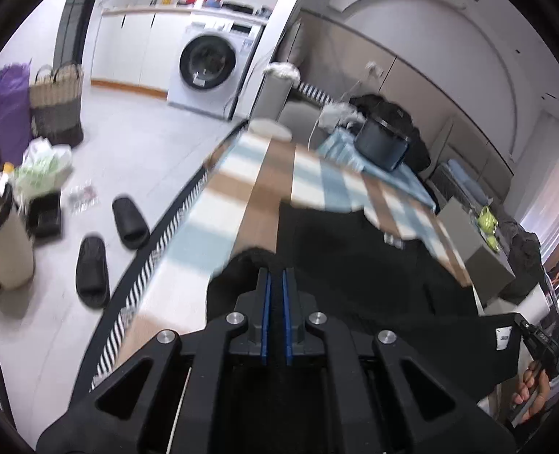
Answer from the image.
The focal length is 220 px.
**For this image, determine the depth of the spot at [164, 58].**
4.7 feet

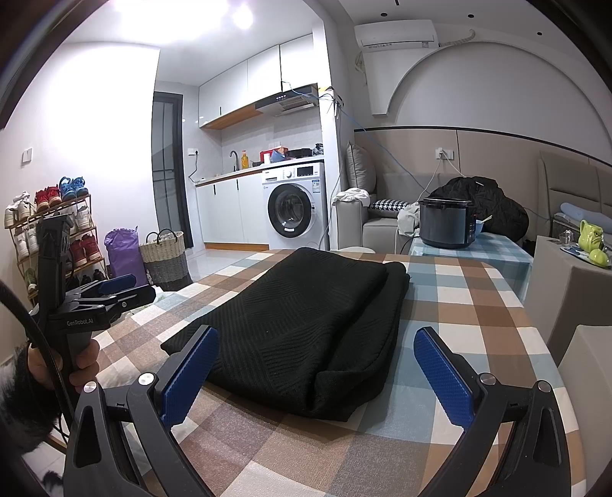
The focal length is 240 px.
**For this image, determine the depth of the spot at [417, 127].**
6.4 feet

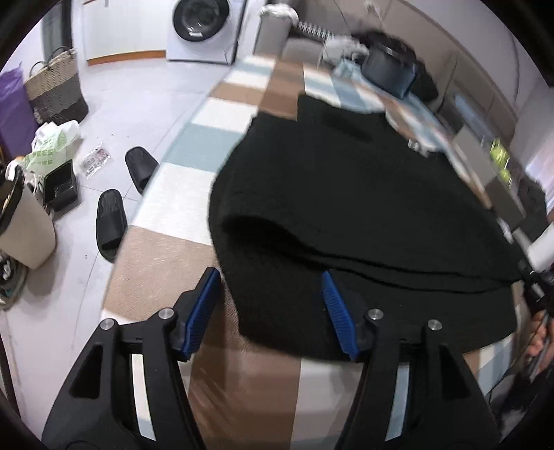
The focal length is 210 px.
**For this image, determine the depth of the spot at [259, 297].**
0.4 feet

